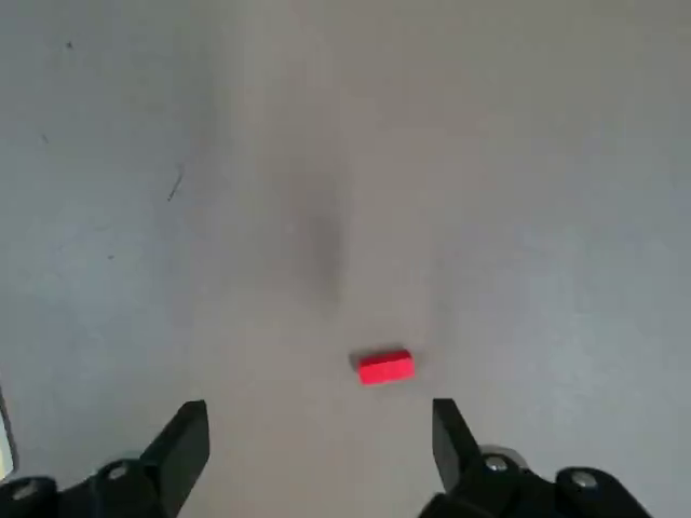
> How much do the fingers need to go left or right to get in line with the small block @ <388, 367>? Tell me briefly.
3.2 cm right or so.
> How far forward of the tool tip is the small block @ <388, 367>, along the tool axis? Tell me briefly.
8.5 cm forward.
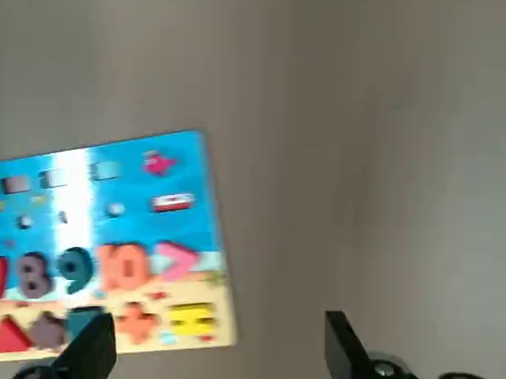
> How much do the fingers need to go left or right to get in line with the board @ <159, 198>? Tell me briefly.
5.7 cm left or so.
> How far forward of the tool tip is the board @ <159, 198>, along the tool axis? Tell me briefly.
12.8 cm forward.
